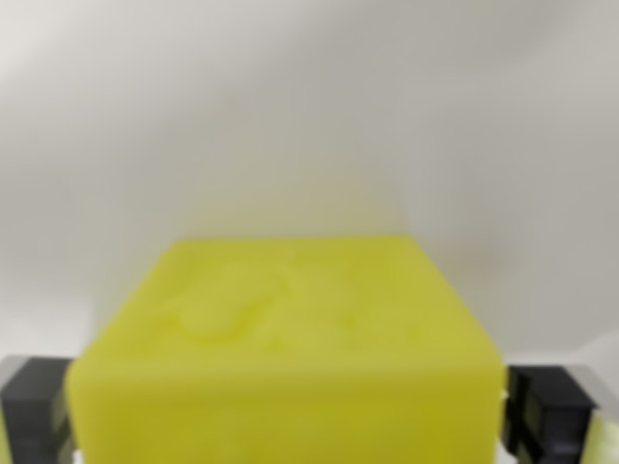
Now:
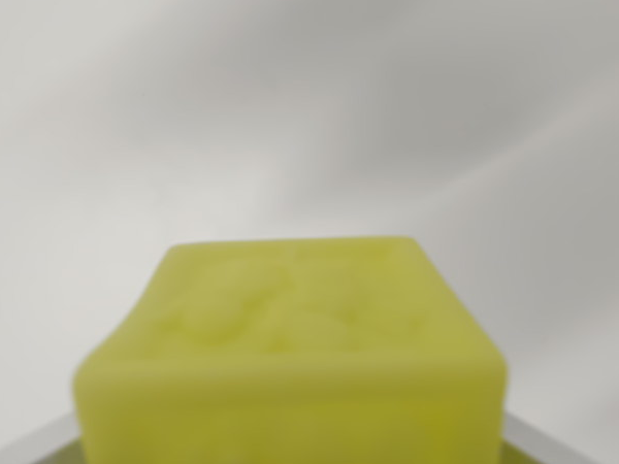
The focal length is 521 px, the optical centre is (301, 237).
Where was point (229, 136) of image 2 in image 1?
[148, 201]
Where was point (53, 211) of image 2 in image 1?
out of view
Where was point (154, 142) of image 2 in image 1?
out of view
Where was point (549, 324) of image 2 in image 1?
out of view
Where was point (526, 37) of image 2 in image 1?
out of view
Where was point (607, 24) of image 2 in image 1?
out of view
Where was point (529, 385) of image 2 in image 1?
out of view
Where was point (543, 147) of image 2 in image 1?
out of view
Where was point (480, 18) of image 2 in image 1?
out of view
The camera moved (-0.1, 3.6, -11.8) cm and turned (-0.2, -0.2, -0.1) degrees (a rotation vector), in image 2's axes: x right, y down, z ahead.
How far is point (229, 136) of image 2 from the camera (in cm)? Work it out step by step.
Same point in image 1: (148, 201)
Lens distortion: small
With the camera's turn undone = (148, 201) rotated by (0.2, 0.2, 0.1) degrees = (150, 199)
Shift in x = 150 − 229 = -79 px
Pixels from centre = 150 − 301 = -151 px
Depth = (focal length × move right − pixels from centre × move ahead) ÷ shift = (521 × (-0.1) − (-151) × (-11.8)) ÷ (-79) = (-52.1 − 1781.8) ÷ (-79) = -1833.9 ÷ (-79) = 23.2 cm
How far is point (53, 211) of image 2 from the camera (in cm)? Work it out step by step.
Same point in image 1: out of view, so can't triangulate
Depth by eye ≈ 24.2 cm
